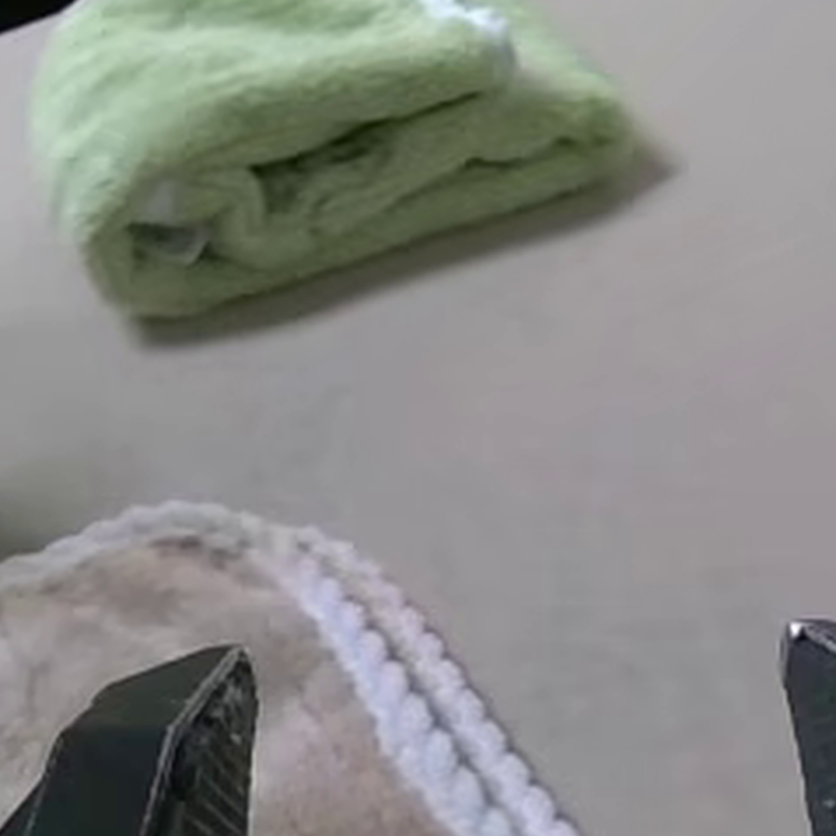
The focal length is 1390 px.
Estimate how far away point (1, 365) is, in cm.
39.6
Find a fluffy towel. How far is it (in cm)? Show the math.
Position in the image: (288, 106)
Edge pixels: (51, 177), (537, 21)
Apparent span = sqrt((537 - 51)^2 + (177 - 21)^2) = 510 px
Physical span ≈ 14.7 cm
Distance = focal length * physical span / apparent span = 1390 * 14.7 / 510 = 40.1 cm
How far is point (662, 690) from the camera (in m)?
0.259
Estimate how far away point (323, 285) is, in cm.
39.5
